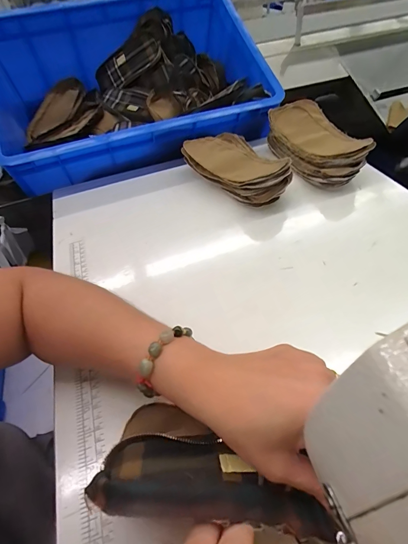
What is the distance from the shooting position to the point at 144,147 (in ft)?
1.87

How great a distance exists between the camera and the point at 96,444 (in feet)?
0.89

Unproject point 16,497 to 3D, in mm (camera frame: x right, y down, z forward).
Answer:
(-190, 229, 315)

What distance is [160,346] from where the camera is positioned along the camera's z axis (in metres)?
0.24

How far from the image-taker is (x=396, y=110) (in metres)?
0.82

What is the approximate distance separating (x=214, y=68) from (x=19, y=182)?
0.50 metres

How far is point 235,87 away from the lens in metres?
0.64

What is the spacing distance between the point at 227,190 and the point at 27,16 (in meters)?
0.52

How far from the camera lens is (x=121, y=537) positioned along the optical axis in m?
0.23

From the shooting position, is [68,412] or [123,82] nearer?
[68,412]

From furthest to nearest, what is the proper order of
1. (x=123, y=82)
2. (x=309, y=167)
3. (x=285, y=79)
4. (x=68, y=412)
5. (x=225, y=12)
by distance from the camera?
(x=285, y=79) → (x=123, y=82) → (x=225, y=12) → (x=309, y=167) → (x=68, y=412)

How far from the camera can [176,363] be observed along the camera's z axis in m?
0.23

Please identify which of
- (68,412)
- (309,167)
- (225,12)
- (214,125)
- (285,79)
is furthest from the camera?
(285,79)

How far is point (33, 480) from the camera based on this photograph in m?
0.31

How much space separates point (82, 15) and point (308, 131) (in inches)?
20.26

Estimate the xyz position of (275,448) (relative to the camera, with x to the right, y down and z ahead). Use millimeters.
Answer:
(46, 114, 202)

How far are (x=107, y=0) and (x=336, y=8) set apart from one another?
0.71m

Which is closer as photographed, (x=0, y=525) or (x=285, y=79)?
(x=0, y=525)

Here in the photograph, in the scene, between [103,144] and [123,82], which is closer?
[103,144]

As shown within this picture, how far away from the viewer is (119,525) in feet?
0.76

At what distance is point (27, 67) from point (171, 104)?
0.33 meters

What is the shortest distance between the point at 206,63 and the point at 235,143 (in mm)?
337

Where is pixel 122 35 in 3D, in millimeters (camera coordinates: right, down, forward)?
(-189, -548, 720)
